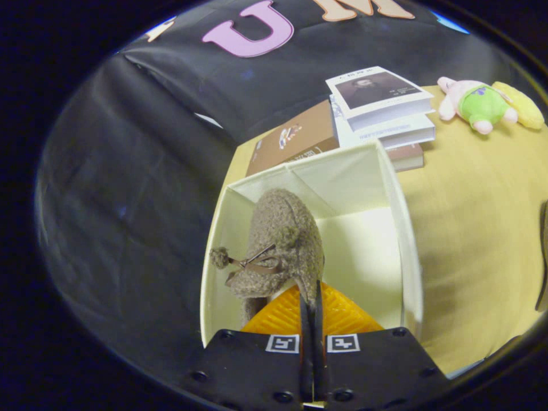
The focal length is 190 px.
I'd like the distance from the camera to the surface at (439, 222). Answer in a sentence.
Relative to the camera, the surface at (439, 222) sits at a depth of 7.7 in.
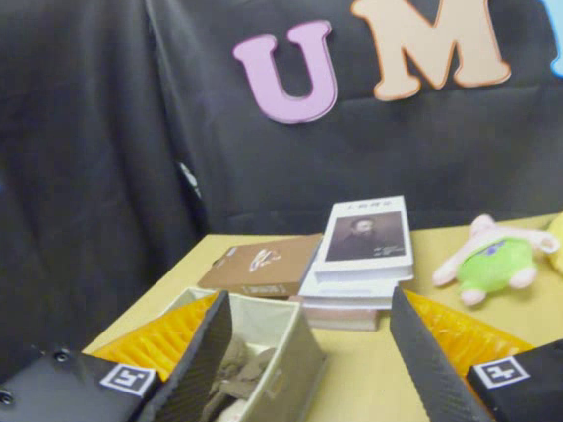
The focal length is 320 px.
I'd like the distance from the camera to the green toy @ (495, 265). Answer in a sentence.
Relative to the camera, the green toy @ (495, 265) sits at a depth of 17.3 in.
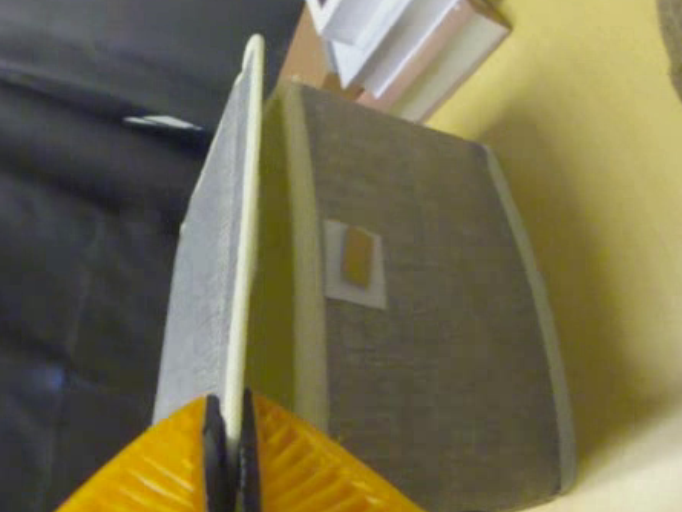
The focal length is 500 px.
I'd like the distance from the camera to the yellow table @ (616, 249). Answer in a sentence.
Relative to the camera, the yellow table @ (616, 249) sits at a depth of 10.4 in.
